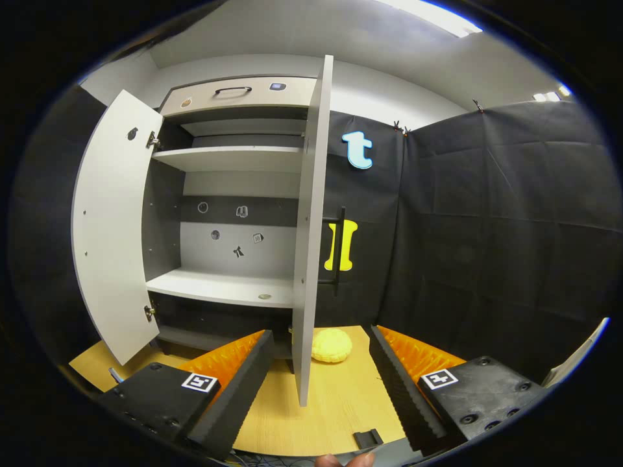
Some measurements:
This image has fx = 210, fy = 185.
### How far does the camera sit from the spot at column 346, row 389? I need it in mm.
518 millimeters

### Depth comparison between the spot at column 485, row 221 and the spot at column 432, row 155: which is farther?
the spot at column 432, row 155

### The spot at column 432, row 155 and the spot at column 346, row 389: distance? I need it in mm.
1353 millimeters

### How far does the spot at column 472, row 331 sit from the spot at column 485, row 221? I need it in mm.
559 millimeters

